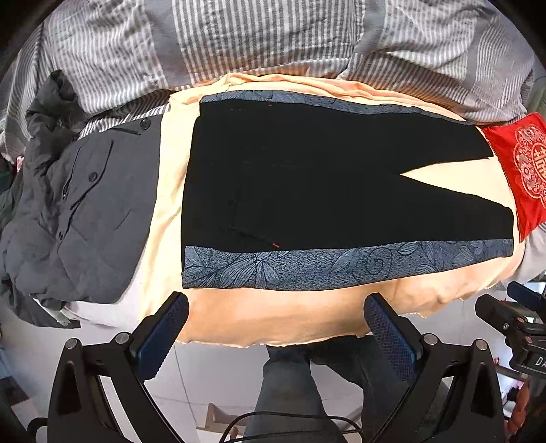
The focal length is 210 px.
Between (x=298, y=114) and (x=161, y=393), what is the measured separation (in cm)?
129.8

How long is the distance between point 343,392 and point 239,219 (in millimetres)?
977

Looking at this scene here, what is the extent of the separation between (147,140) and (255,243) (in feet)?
1.02

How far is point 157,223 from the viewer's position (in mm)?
312

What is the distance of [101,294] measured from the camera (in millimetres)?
282

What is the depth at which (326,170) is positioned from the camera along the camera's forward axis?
332 mm

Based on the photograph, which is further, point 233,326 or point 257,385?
point 257,385

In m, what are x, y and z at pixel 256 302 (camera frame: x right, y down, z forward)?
(-0.026, 0.105, 0.303)

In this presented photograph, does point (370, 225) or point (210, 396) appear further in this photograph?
point (210, 396)

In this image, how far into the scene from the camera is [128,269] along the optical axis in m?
0.30

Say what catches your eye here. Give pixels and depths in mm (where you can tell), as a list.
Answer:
- red embroidered cushion (522, 170)
- grey striped duvet (273, 44)
- dark grey jacket (75, 211)
- peach blanket (273, 317): 306 mm

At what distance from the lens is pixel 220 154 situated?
33.0cm

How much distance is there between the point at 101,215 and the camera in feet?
1.02

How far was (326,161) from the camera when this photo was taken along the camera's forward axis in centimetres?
33.7

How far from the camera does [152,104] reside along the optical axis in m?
0.37

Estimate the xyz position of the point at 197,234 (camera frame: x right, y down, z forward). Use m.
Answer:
(-0.114, 0.004, 0.300)

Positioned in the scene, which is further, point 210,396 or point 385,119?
point 210,396

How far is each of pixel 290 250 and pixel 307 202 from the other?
7.8 centimetres
